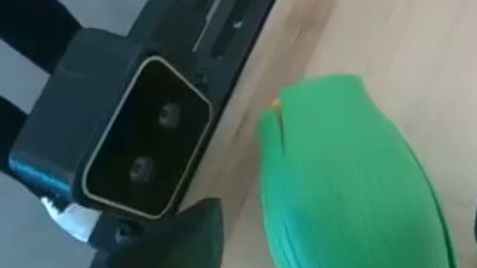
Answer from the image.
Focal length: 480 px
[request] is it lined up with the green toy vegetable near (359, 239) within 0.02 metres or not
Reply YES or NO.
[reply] YES
